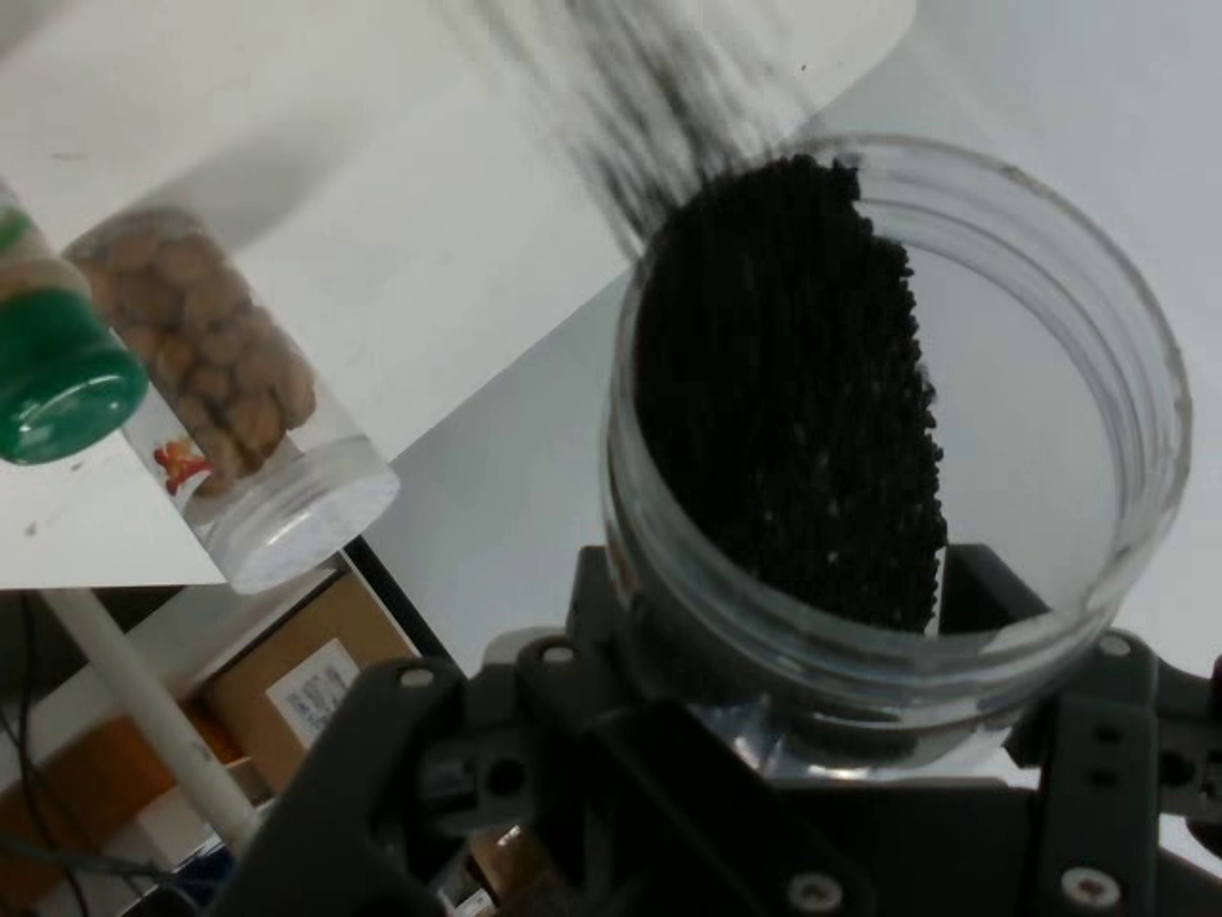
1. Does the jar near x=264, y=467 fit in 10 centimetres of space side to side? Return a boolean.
True
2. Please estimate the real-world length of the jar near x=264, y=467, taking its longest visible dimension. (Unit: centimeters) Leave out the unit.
13
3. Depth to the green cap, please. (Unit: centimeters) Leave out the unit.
25
